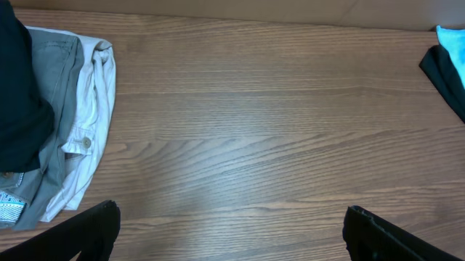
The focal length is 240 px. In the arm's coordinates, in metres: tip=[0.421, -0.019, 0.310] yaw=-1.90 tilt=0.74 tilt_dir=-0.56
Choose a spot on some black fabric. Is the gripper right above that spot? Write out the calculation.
Black fabric: at (26, 111)
Spot straight below the gripper: (192, 198)
Gap right in the picture ≈ -0.195 m
Gap up in the picture ≈ 0.095 m
Picture right, in the arm's axes = (cos(yaw), sin(yaw)) = (cos(-1.90), sin(-1.90)) = (-0.323, -0.946)
Picture up, in the arm's axes = (-sin(yaw), cos(yaw)) = (0.946, -0.323)
Move = gap right · picture right + gap up · picture up = -0.195 · (-0.323, -0.946) + 0.095 · (0.946, -0.323) = (0.153, 0.154) m
New position = tip + move = (0.421, -0.019) + (0.153, 0.154) = (0.574, 0.135) m
Length of the move = √(0.153² + 0.154²) = 0.217 m
Lined up (within 0.02 m)? 0.217 ≥ 0.02, so no
